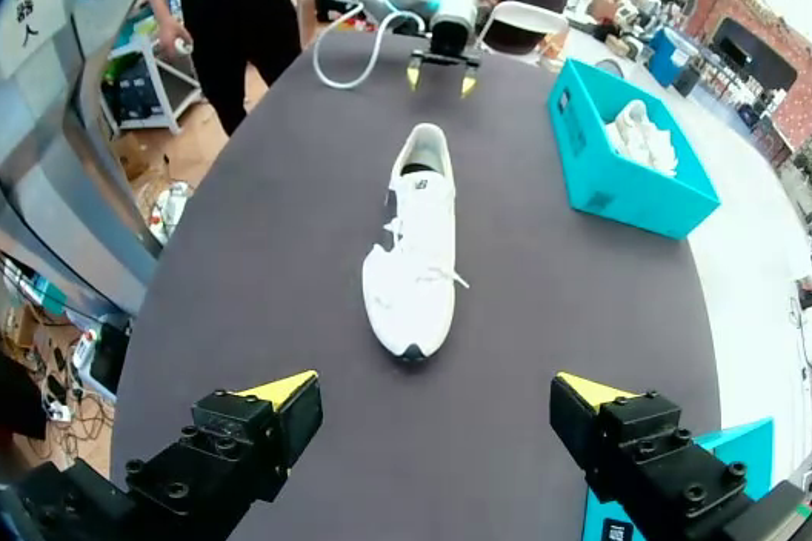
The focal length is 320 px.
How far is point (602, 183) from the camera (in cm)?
47.1
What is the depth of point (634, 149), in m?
0.579
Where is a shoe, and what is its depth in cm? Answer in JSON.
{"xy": [409, 275], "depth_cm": 33.9}
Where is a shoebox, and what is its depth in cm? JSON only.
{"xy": [611, 186], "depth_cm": 47.1}
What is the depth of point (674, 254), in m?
0.537
